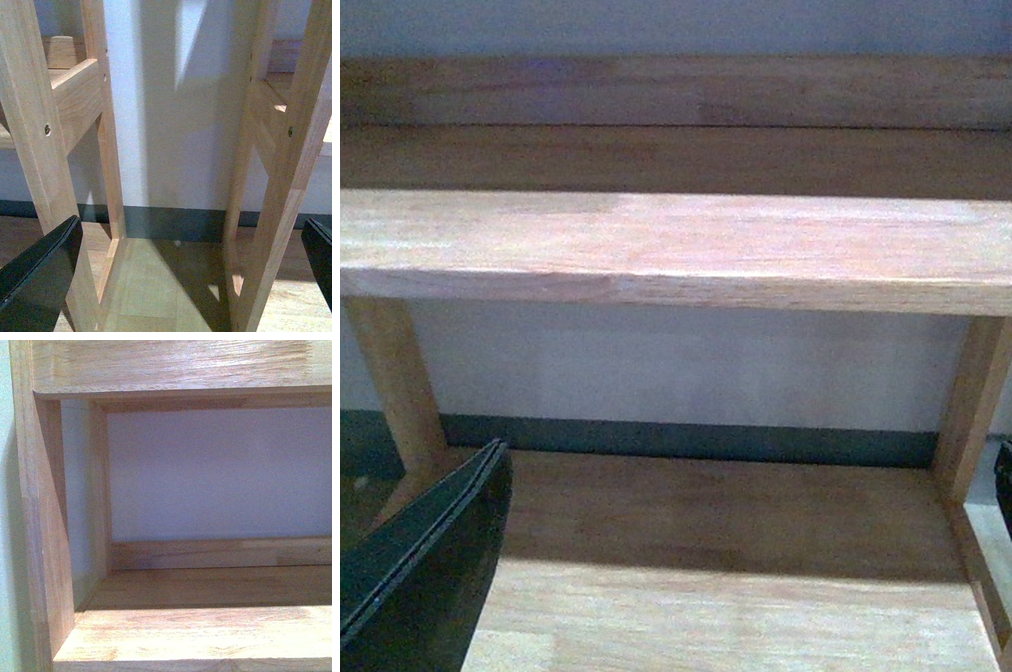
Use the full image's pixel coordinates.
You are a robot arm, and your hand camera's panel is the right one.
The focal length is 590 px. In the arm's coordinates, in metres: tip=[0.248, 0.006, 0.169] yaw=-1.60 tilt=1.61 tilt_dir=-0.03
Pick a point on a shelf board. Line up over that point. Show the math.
Shelf board: pixel (673, 241)
Spot straight below the gripper: (746, 665)
Error right in the picture: about -0.024 m
Error up in the picture: about 0.220 m
Picture right, in the arm's axes = (cos(yaw), sin(yaw)) = (cos(-1.60), sin(-1.60)) = (-0.029, -1.000)
Picture up, in the arm's axes = (-sin(yaw), cos(yaw)) = (1.000, -0.029)
Move = error right * picture right + error up * picture up = -0.024 * (-0.029, -1.000) + 0.220 * (1.000, -0.029) = (0.221, 0.018) m
Goal = tip + move = (0.248, 0.006) + (0.221, 0.018) = (0.469, 0.024) m
Distance to move = sqrt(0.221^2 + 0.018^2) = 0.222 m
Already lined up (within 0.02 m)? 0.222 >= 0.02, so no
